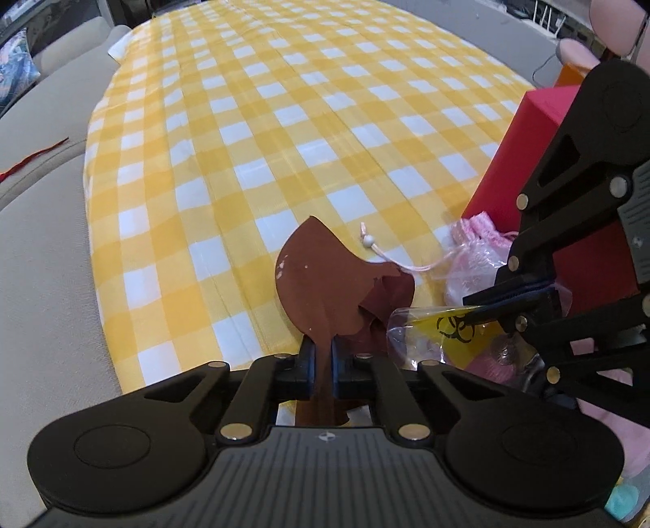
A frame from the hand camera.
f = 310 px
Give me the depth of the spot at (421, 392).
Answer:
8.4cm
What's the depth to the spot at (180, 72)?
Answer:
31.9cm
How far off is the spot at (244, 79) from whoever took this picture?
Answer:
29.6cm
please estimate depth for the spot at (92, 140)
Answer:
24.9cm
